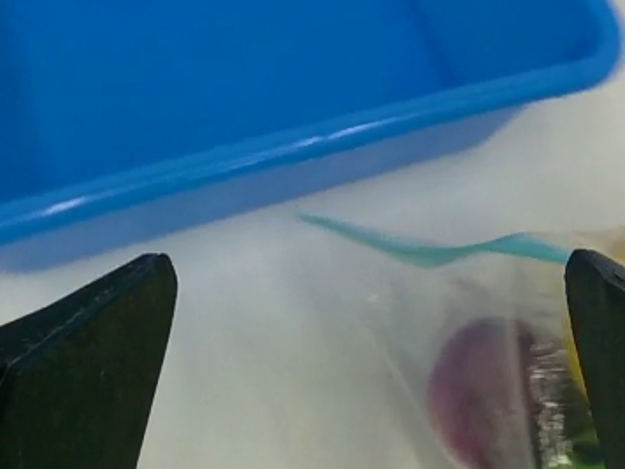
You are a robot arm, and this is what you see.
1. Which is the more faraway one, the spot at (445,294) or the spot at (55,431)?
the spot at (445,294)
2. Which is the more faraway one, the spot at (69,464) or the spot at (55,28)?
the spot at (55,28)
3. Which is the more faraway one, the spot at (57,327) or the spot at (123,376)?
the spot at (123,376)
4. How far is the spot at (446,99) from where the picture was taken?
0.327 metres
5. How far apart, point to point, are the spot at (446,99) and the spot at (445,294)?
0.142 metres
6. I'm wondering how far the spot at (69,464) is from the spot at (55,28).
0.407 metres
